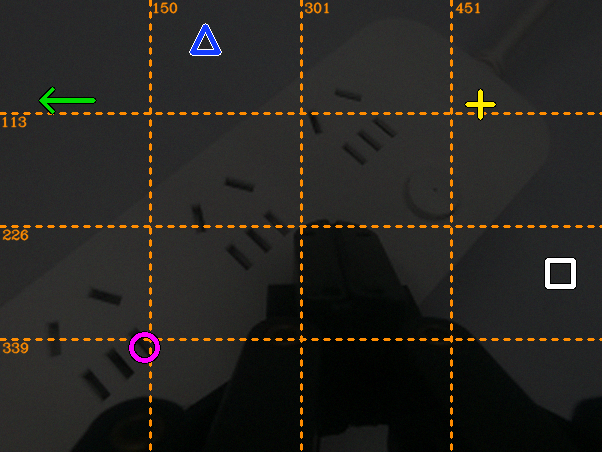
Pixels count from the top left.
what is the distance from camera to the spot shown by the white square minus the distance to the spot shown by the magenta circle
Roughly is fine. The depth offset of the spot shown by the white square relative to the spot shown by the magenta circle is 52 millimeters.
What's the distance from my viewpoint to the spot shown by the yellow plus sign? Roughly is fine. From the lens, the spot shown by the yellow plus sign is about 134 millimeters away.
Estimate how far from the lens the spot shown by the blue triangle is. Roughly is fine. Looking through the camera, the spot shown by the blue triangle is about 174 millimeters away.
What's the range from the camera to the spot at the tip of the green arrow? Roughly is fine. The distance between the lens and the spot at the tip of the green arrow is 157 millimeters.
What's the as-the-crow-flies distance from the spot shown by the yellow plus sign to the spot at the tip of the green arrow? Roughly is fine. As the crow flies, the spot shown by the yellow plus sign to the spot at the tip of the green arrow is 144 millimeters.
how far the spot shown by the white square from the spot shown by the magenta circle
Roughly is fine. A string stretched from the spot shown by the white square to the spot shown by the magenta circle would measure 131 millimeters.
